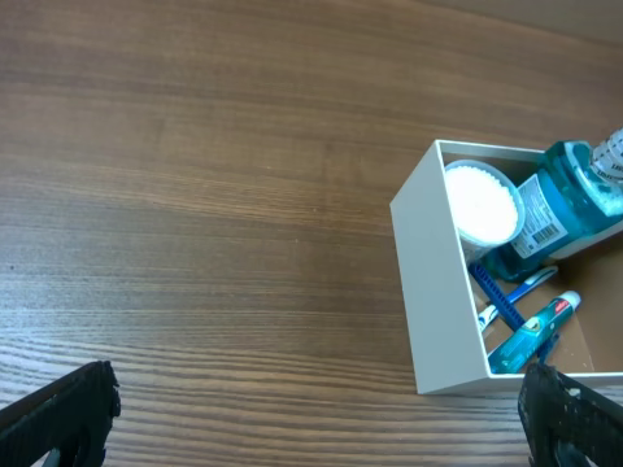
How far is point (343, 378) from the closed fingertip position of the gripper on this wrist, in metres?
0.26

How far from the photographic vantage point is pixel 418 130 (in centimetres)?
48.0

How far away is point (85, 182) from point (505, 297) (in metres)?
0.39

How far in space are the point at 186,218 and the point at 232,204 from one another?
0.143 ft

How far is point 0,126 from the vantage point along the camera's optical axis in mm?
379

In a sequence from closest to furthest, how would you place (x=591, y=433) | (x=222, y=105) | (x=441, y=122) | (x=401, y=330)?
(x=591, y=433)
(x=401, y=330)
(x=222, y=105)
(x=441, y=122)

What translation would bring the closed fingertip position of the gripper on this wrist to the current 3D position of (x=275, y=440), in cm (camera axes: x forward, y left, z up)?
(21.3, 2.7, -11.8)

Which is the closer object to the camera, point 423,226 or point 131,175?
point 423,226

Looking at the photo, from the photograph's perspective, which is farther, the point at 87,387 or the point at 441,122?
the point at 441,122

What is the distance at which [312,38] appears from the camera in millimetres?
514

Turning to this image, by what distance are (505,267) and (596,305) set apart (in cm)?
9.0

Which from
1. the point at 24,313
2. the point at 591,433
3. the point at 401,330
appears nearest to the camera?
the point at 591,433

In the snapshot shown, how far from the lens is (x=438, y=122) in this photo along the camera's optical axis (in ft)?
1.62

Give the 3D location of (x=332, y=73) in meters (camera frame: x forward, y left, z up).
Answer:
(0.493, -0.025, 0.188)

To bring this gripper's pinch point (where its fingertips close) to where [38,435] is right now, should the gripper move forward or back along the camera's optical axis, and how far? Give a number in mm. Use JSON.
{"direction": "back", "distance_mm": 24}

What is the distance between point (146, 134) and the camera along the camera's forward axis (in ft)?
1.33

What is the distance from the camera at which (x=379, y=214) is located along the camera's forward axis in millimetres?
416

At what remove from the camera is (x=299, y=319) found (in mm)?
353

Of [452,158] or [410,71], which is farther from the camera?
[410,71]

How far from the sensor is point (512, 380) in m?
0.27

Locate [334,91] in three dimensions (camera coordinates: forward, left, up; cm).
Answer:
(48.0, -2.6, 16.2)

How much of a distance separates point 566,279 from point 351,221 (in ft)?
0.75

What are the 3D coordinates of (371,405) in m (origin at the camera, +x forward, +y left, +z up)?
(0.333, -0.048, -0.137)

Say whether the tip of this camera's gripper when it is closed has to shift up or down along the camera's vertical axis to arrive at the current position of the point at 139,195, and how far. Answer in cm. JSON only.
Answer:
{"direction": "up", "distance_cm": 6.8}

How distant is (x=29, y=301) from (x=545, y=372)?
1.149ft

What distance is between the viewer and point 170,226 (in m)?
0.37

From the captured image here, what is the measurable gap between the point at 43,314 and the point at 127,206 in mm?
107
